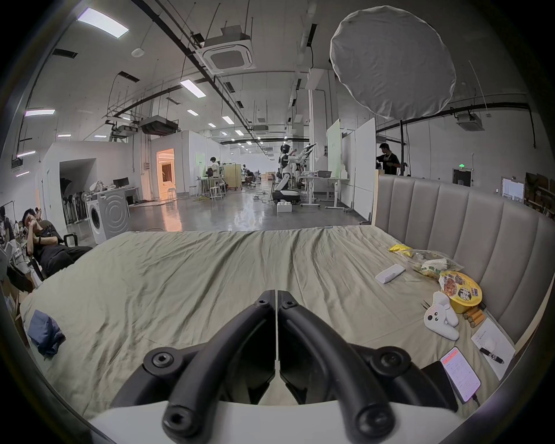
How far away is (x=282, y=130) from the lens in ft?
22.306

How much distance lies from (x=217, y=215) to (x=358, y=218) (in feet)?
9.896

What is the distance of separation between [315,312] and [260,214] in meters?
3.142

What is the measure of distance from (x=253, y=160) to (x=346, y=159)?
4.435 metres

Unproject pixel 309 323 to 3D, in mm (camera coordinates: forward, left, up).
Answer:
(69, -15, -49)

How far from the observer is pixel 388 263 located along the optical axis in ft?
1.853

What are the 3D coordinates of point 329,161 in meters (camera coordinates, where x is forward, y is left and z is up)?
(4.111, -1.412, 1.654)

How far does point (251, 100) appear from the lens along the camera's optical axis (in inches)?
234.34

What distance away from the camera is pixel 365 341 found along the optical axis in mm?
272

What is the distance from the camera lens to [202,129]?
6.526m

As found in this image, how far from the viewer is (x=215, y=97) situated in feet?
16.832

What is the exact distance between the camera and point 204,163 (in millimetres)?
6848

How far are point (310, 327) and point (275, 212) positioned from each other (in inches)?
137.86

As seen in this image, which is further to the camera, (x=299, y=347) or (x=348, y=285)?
(x=348, y=285)

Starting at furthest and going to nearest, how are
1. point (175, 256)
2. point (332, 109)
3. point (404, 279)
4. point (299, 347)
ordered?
point (332, 109) > point (175, 256) > point (404, 279) > point (299, 347)

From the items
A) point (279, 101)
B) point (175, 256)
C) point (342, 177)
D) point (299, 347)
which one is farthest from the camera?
point (279, 101)

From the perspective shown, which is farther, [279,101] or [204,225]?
[279,101]

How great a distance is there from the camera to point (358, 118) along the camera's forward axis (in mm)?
5373

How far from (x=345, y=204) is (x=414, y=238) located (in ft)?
11.354

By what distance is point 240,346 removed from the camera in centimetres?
5.6

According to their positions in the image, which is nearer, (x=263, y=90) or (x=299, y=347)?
(x=299, y=347)

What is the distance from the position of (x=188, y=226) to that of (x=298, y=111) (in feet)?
20.818

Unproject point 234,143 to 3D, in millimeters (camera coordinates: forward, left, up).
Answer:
(6742, 1945, 3567)
